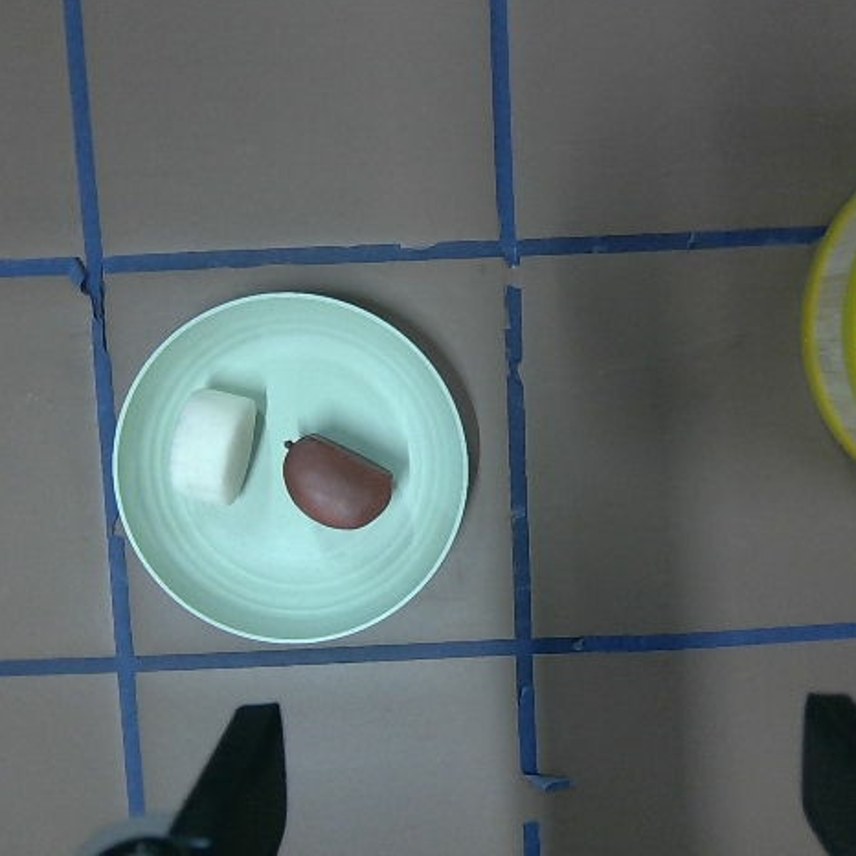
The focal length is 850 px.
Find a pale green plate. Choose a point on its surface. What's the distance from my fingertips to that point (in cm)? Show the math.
Where the fingertips would meet: pixel (537, 724), depth ≈ 16.0 cm
Pale green plate: pixel (272, 575), depth ≈ 50.8 cm
Ahead = object depth - fingertip depth = 50.8 - 16.0 = 34.8 cm
Right of the fingertips ≈ -13.1 cm
Down from the fingertips ≈ 3.6 cm
Distance = √(ahead² + right² + down²) = √(34.8² + (-13.1)² + 3.6²) = 37.4 cm
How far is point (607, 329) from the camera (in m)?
0.503
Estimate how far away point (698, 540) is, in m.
0.515
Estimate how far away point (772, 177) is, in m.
0.495
